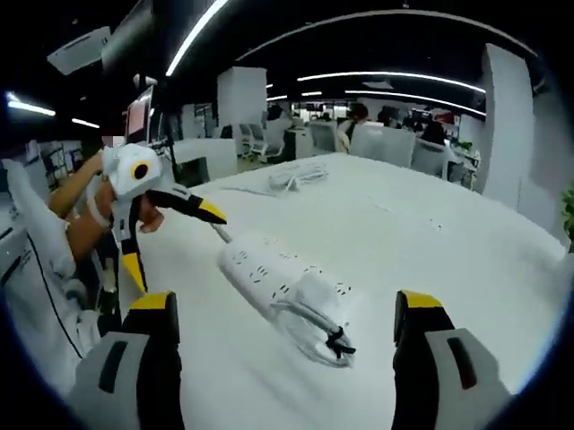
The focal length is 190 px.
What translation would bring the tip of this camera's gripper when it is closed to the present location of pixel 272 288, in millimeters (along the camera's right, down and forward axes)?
(-29, 32, 83)

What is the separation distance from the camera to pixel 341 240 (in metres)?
0.333

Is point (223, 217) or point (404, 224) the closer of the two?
point (223, 217)

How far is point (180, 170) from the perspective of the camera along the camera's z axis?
181.9 centimetres

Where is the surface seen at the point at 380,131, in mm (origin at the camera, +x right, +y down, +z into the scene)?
(607, -533, 1036)

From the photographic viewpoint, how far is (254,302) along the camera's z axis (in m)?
0.220

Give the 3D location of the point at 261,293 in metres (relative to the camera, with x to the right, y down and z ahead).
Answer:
(-0.030, 0.095, 0.210)

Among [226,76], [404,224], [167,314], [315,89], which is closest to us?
[167,314]

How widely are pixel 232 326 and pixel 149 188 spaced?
0.221 meters

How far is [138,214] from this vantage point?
0.719 feet

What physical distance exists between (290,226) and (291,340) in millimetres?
240

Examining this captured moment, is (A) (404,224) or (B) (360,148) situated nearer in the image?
(A) (404,224)

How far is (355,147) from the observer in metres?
1.209

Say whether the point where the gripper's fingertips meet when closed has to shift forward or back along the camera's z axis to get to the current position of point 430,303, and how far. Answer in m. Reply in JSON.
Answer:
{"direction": "back", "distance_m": 0.059}

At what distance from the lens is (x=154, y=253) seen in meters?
0.301

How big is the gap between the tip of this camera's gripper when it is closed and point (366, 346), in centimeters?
11.8

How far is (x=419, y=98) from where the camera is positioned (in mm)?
3267

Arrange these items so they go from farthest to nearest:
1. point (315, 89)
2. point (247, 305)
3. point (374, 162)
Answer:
point (315, 89) → point (374, 162) → point (247, 305)

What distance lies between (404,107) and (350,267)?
532.2cm

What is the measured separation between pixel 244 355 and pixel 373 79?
5544 mm

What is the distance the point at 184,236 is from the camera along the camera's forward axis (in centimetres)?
35.8

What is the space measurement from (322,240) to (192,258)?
9.22 inches

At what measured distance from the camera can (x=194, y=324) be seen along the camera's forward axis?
0.601ft

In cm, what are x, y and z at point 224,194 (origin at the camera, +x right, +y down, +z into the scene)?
(-18.9, -5.7, 55.3)

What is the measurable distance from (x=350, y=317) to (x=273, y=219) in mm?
266

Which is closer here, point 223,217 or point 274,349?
point 274,349

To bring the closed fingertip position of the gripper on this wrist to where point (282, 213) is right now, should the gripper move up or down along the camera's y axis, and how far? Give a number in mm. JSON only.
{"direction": "up", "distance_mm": 55}
